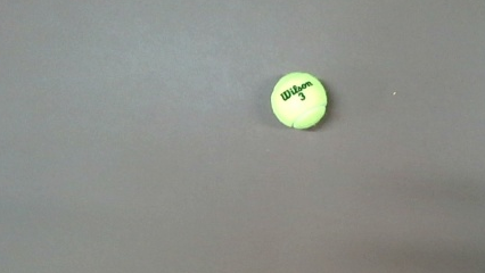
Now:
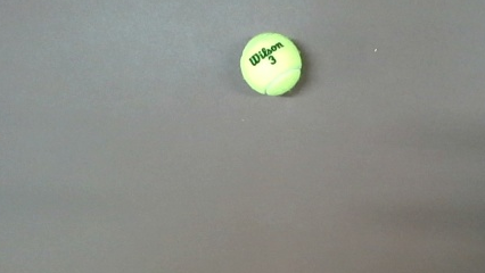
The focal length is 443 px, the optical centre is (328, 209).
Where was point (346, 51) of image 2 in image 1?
[368, 93]
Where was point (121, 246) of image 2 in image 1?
[140, 263]
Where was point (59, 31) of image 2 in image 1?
[105, 59]
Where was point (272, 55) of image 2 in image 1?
[302, 92]
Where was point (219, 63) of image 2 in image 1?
[249, 96]
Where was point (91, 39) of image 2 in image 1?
[133, 68]
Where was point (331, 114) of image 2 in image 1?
[350, 149]
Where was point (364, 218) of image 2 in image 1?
[376, 248]
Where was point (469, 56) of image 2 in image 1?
[480, 103]
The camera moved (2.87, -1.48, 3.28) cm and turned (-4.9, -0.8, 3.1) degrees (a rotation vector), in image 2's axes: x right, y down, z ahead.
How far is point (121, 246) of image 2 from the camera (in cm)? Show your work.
Same point in image 1: (140, 263)
Lens distortion: small
Without the rotation = (140, 263) rotated by (4.9, 0.8, -3.1) degrees = (151, 234)
Shift in x = 151 − 121 = 30 px
Pixels from centre = 151 − 328 = -177 px
Depth = (focal length × move right − pixels from centre × move ahead) / shift = (443 × 2.87 − (-177) × 3.28) / 30 = (1271.41 − (-580.56)) / 30 = 1851.97 / 30 = 61.7 cm
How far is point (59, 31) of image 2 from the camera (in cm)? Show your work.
Same point in image 1: (105, 59)
Lens distortion: small
Without the rotation = (105, 59) rotated by (4.9, 0.8, -3.1) degrees = (97, 29)
Shift in x = 97 − 59 = 38 px
Pixels from centre = 97 − 328 = -231 px
Depth = (focal length × move right − pixels from centre × move ahead) / shift = (443 × 2.87 − (-231) × 3.28) / 38 = (1271.41 − (-757.68)) / 38 = 2029.09 / 38 = 53.4 cm
